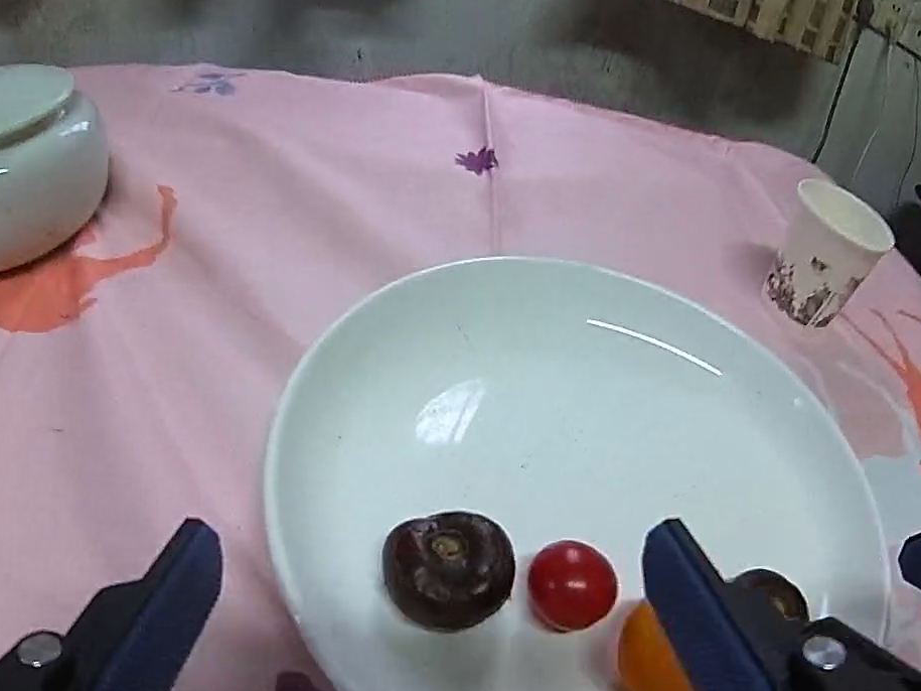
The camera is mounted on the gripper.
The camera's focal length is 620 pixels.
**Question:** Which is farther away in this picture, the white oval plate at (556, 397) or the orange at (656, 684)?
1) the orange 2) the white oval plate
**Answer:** 2

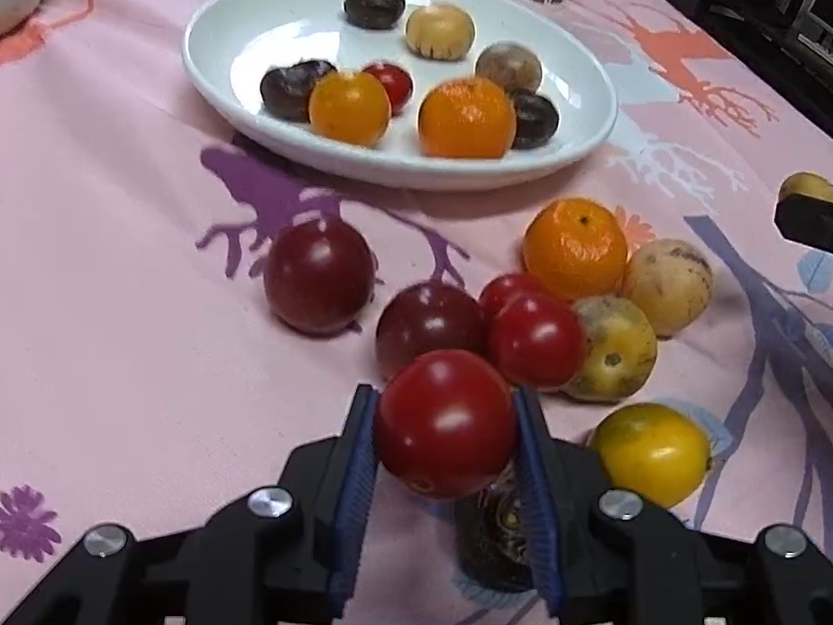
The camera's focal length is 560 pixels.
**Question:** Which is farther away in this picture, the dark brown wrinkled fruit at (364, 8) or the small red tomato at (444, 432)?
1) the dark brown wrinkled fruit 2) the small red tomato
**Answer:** 1

